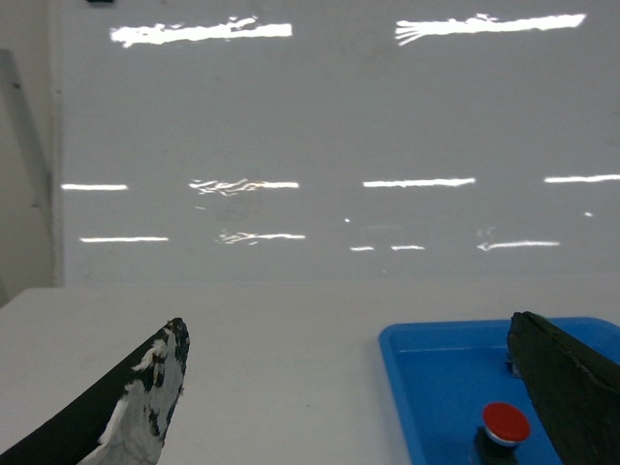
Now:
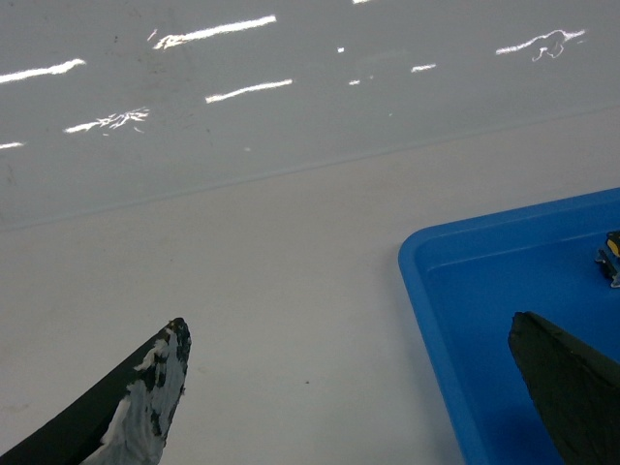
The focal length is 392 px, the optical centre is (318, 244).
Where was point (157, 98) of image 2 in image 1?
[232, 219]
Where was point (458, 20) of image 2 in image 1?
[431, 209]
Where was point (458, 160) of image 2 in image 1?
[426, 294]
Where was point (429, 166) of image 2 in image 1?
[406, 294]
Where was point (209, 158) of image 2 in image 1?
[254, 264]
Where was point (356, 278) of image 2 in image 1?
[348, 352]
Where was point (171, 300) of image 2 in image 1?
[215, 348]
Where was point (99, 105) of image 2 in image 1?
[193, 216]
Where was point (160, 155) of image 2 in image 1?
[221, 255]
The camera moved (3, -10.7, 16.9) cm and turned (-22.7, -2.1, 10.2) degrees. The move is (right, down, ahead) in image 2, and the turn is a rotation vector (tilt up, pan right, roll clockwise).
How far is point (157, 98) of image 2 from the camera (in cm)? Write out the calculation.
Match in image 1: (232, 219)
Lens distortion: small
With the camera's turn undone = (232, 219) rotated by (22.7, 2.1, -10.2) degrees = (221, 69)
Shift in x = 221 - 157 = 64 px
Pixels from centre = 221 - 318 = -97 px
Depth = (focal length × move right - pixels from centre × move ahead) / shift = (392 × 3 - (-97) × 16.9) / 64 = (1176 - (-1639.3)) / 64 = 2815.3 / 64 = 44.0 cm
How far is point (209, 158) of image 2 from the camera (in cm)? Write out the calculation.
Match in image 1: (254, 264)
Lens distortion: small
With the camera's turn undone = (254, 264) rotated by (22.7, 2.1, -10.2) degrees = (256, 115)
Shift in x = 256 - 209 = 47 px
Pixels from centre = 256 - 318 = -62 px
Depth = (focal length × move right - pixels from centre × move ahead) / shift = (392 × 3 - (-62) × 16.9) / 47 = (1176 - (-1047.8)) / 47 = 2223.8 / 47 = 47.3 cm
